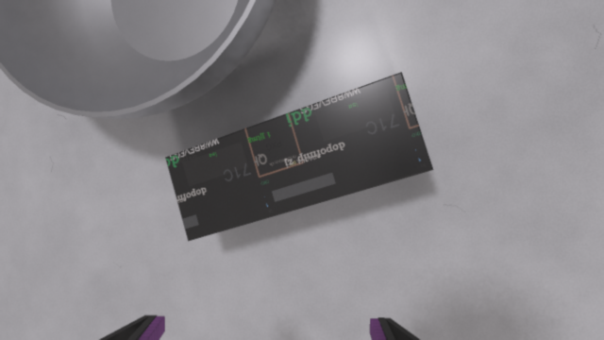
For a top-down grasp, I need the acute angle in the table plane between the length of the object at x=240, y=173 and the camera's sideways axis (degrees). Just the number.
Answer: 17
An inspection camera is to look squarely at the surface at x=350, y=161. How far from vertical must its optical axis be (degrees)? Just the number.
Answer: 0
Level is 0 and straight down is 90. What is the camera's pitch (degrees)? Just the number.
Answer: 75
